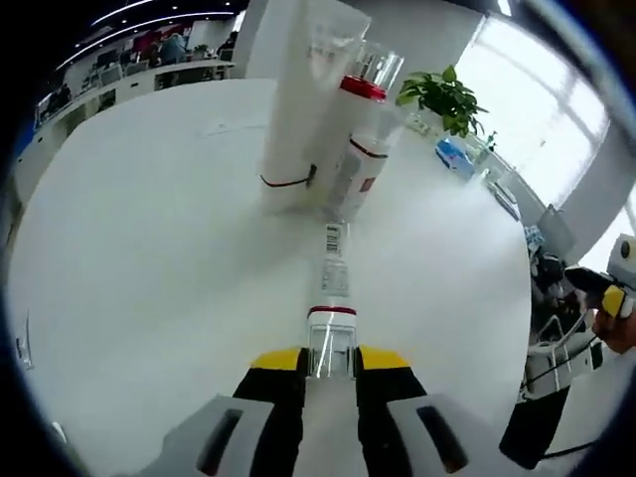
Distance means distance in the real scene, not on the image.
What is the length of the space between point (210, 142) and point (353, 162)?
0.22 meters

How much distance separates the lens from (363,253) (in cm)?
19.1

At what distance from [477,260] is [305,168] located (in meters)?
0.28

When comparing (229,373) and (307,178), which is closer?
(229,373)

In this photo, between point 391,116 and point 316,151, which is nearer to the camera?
point 391,116

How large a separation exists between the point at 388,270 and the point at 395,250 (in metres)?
0.03

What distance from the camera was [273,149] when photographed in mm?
140

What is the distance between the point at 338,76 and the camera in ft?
0.35

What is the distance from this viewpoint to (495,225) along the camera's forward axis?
402 mm

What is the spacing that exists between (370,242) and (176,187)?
0.21m

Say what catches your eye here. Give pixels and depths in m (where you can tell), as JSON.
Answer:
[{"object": "small bottle", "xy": [350, 184], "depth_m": 0.165}, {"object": "tall white tube", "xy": [298, 109], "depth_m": 0.116}, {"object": "white table", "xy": [129, 238]}, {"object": "fallen bottle", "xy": [332, 298], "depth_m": 0.128}, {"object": "red-collared pump bottle", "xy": [363, 119], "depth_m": 0.133}]

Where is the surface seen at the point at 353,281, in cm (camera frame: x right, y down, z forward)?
(2.1, 2.4, 16.9)

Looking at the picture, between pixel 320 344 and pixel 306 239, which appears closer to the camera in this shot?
pixel 320 344

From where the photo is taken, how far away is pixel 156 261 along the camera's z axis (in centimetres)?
12.1

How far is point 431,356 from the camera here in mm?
147

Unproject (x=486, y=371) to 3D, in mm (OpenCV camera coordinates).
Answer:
(171, 128, 149)

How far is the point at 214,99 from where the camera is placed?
351mm

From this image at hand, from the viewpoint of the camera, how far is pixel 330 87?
0.11m
